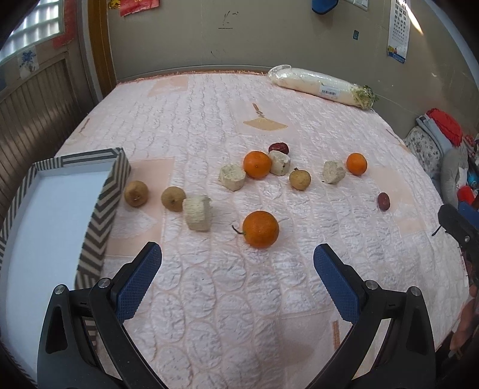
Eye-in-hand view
Input: Tell me the distance from the viewpoint to the striped cardboard tray. Use inches. Leave out the unit.
Output: 7.5
Input: Does the round orange near 257,162 stretch wider than 0.5 inches? (Y/N)
Output: Y
Input: Guess how far the round orange near 257,162 is from the lens. Use inches. Leave out the unit.
Output: 8.0
